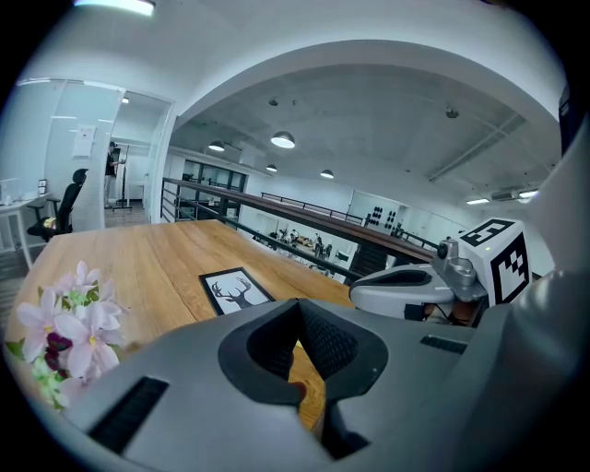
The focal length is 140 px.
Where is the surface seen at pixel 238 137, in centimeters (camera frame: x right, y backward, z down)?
(-218.6, -459.0, -376.0)

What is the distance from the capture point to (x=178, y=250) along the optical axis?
0.447 meters

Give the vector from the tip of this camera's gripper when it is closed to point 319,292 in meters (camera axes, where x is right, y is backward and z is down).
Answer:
(0.078, -0.343, 0.149)

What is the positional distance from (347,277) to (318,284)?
0.702 feet

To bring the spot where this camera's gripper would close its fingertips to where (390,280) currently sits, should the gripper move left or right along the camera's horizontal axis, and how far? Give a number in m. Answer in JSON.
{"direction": "right", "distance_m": 0.110}

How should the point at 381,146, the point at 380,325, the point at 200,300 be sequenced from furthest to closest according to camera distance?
the point at 381,146, the point at 200,300, the point at 380,325

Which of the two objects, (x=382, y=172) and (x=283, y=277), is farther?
(x=382, y=172)

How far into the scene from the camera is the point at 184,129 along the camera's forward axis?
127.55 inches

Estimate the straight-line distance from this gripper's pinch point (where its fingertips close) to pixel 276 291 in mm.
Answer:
329

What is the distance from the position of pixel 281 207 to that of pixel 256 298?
1.712 feet

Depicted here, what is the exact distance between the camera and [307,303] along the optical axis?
9.8 cm

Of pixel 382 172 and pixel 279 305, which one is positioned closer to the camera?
pixel 279 305

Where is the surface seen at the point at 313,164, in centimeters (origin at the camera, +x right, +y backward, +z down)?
(80.7, -538.1, -287.6)

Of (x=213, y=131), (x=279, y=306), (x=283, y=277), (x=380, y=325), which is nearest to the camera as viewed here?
(x=380, y=325)

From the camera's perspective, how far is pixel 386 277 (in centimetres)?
14.8

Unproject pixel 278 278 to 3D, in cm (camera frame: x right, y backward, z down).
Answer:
(-5.5, -47.5, 15.9)

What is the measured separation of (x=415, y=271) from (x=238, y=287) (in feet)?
1.314

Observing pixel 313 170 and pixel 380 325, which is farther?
pixel 313 170

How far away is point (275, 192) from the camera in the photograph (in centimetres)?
644.5

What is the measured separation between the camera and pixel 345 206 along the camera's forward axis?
562.7cm

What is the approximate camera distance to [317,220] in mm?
652

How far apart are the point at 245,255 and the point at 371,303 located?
526 millimetres

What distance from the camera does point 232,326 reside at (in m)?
0.061

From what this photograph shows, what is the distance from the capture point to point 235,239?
699 mm

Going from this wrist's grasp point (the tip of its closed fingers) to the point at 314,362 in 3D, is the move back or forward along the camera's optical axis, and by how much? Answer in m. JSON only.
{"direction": "back", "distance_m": 0.034}

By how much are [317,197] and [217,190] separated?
5.279m

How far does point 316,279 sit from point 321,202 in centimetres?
574.1
